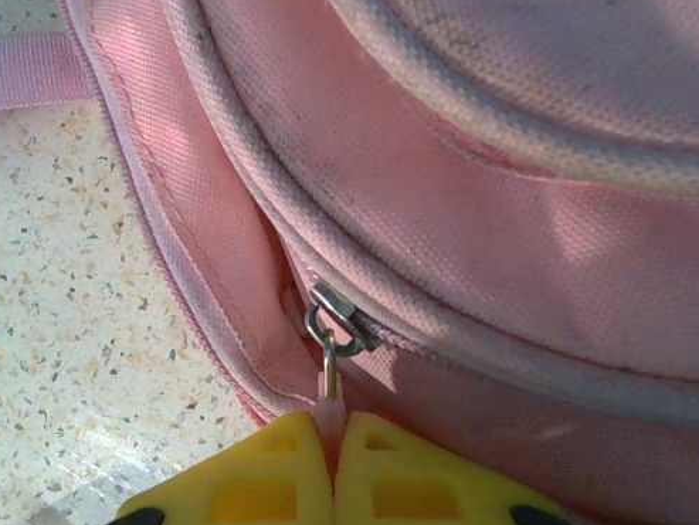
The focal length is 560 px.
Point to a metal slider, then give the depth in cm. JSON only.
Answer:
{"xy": [338, 315], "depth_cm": 9.2}

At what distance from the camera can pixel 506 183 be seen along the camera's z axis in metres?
0.079

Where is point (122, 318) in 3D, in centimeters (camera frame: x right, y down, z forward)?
(-6.7, 1.7, 16.2)

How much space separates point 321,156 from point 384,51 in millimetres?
18

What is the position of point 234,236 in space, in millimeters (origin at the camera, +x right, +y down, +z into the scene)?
(-22, -5, 104)

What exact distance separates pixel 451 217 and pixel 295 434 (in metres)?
0.039

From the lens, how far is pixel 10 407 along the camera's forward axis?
164 millimetres

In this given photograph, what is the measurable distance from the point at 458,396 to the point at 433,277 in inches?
0.98

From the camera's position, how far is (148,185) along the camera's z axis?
3.93 inches

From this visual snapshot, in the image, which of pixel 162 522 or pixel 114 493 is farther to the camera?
pixel 114 493

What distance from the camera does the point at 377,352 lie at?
9.6 centimetres

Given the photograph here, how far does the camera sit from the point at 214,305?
105 mm

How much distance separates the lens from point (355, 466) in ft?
0.240

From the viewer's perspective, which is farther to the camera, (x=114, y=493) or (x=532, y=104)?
(x=114, y=493)

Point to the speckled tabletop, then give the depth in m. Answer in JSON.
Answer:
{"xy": [0, 322], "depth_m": 0.167}

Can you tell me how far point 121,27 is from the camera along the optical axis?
0.326ft

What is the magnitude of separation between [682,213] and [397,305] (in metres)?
0.039

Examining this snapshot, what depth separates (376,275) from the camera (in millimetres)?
83

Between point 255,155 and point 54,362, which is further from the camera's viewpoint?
point 54,362
